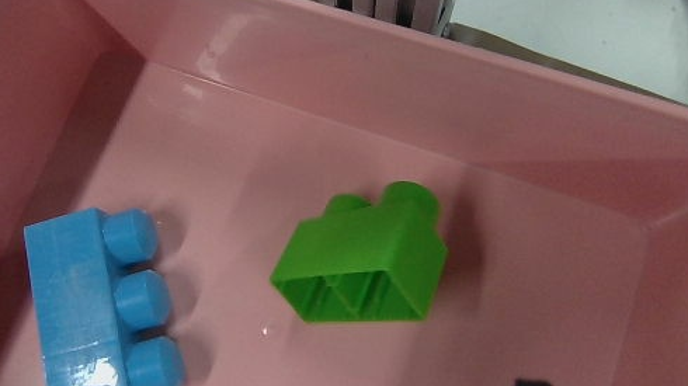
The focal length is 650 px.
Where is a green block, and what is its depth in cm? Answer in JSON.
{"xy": [362, 261], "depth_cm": 26.7}
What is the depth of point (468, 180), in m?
0.33
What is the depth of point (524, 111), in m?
0.26
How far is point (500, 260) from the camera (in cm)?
31.2
